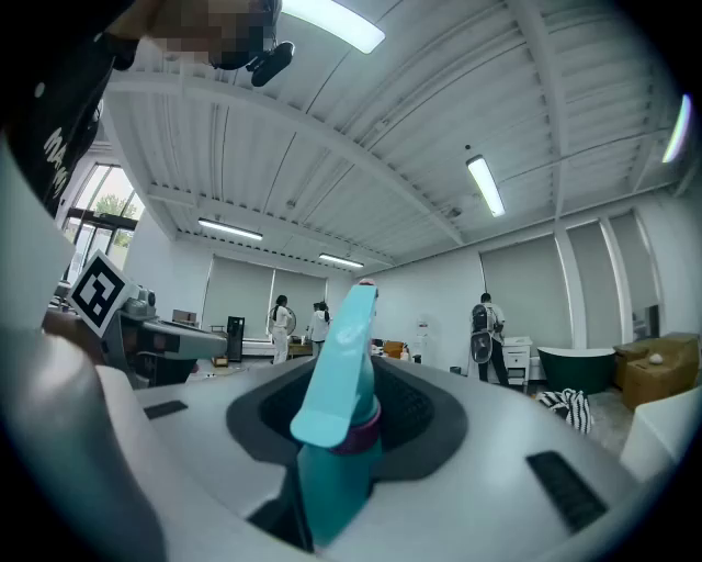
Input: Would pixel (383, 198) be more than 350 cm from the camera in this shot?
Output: No.
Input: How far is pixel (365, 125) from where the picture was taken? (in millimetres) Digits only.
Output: 1210
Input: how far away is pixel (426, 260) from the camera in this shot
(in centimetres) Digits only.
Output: 382.6
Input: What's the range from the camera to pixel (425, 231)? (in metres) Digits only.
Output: 3.007
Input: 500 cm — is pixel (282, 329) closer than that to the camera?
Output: Yes.
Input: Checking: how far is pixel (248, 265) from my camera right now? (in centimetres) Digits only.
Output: 413.0
